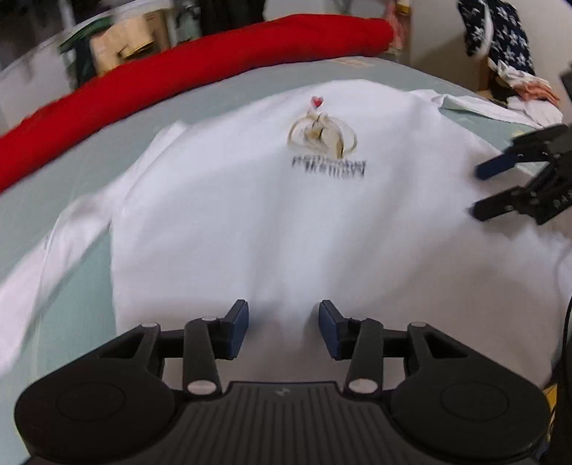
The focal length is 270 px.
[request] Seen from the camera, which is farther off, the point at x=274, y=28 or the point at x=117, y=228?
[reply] the point at x=274, y=28
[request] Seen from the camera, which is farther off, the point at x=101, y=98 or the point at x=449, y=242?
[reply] the point at x=101, y=98
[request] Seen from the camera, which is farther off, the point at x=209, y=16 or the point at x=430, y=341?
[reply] the point at x=209, y=16
